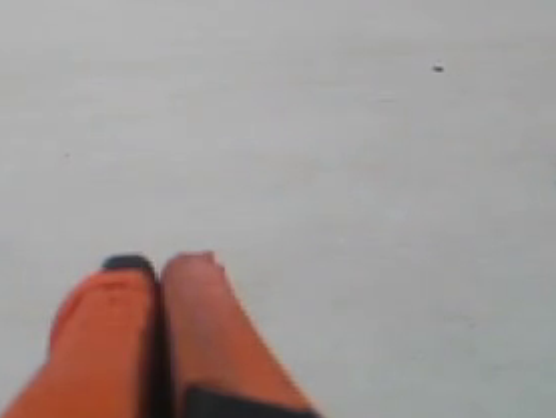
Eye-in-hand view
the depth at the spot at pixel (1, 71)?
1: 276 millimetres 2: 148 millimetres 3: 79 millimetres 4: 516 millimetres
4

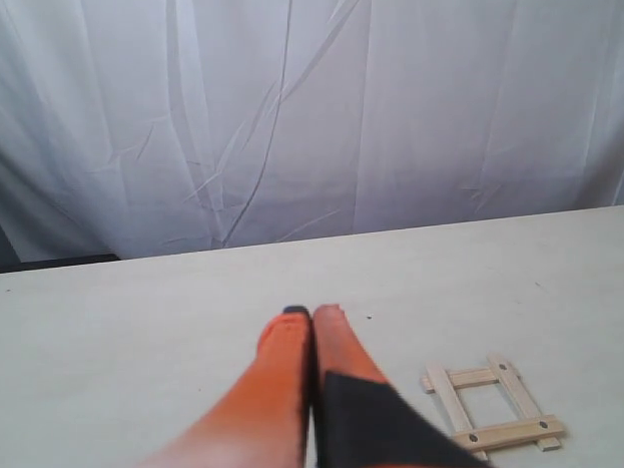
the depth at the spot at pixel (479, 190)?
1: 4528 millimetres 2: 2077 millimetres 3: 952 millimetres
3

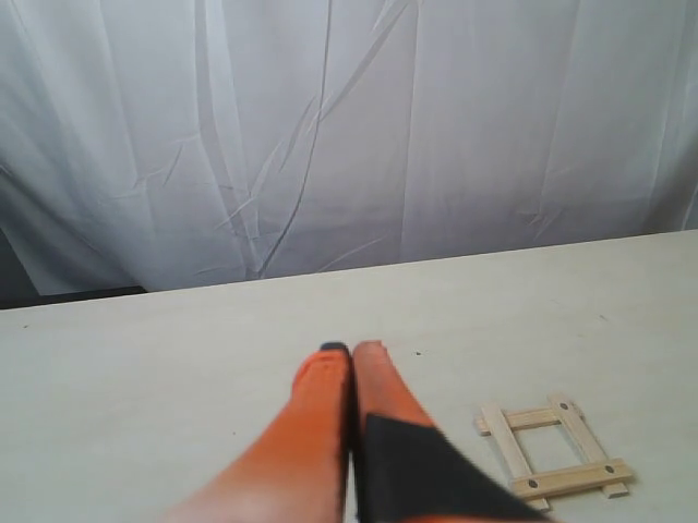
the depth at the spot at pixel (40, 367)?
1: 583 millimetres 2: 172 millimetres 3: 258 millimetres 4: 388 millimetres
1

